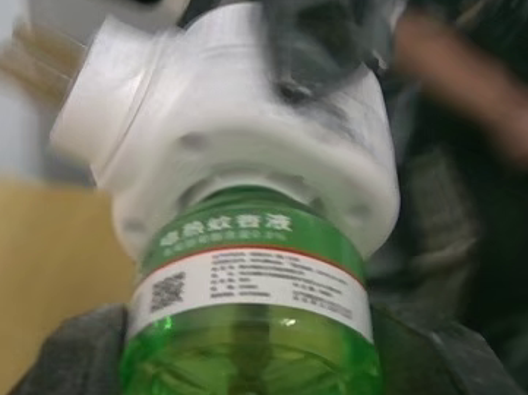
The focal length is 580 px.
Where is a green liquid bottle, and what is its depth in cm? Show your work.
Pixel: (252, 356)
Opposite edges: (130, 318), (369, 318)
Apparent size = 369 − 130 = 239 px
True size ≈ 3.6 cm
Distance from the camera = focal length × true size ÷ apparent size = 580 × 3.6 ÷ 239 = 8.7 cm
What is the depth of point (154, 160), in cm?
11.0
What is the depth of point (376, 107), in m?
0.110
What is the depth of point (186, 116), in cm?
10.8
